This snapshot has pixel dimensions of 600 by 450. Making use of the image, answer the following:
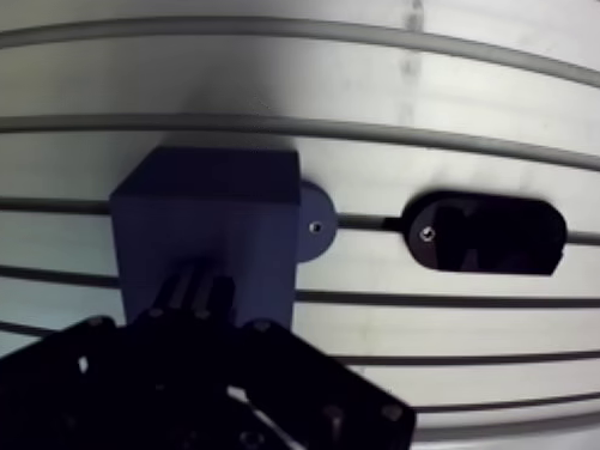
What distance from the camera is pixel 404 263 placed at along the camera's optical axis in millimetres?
261

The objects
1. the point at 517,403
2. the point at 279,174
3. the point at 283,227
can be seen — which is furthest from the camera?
the point at 517,403

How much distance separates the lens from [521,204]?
0.784 ft

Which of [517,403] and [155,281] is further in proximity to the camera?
[517,403]

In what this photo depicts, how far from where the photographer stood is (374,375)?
0.983 ft

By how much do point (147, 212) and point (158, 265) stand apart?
0.075 feet

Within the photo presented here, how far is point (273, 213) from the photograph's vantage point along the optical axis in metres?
0.17

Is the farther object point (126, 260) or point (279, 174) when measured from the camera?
point (279, 174)

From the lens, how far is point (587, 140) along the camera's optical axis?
0.23m

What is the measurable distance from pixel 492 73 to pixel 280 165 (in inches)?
4.74

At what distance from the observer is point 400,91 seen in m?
0.22

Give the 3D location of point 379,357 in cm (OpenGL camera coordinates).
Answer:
(5.4, -8.9, -30.0)

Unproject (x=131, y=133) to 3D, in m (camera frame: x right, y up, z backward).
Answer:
(-0.088, 0.048, -0.225)

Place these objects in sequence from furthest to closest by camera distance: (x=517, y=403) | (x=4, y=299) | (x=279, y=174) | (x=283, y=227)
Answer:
(x=517, y=403), (x=4, y=299), (x=279, y=174), (x=283, y=227)

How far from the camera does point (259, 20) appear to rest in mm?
209

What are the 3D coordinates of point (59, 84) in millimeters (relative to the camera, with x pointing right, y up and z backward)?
(-127, 76, -212)

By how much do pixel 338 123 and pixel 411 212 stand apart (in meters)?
0.06

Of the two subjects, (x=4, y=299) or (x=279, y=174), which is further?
(x=4, y=299)

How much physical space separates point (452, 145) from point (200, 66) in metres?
0.14

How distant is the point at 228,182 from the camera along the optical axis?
18.7 cm

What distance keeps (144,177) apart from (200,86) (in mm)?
59

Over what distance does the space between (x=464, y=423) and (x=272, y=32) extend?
1.029ft

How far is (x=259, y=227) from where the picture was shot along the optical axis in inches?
6.85
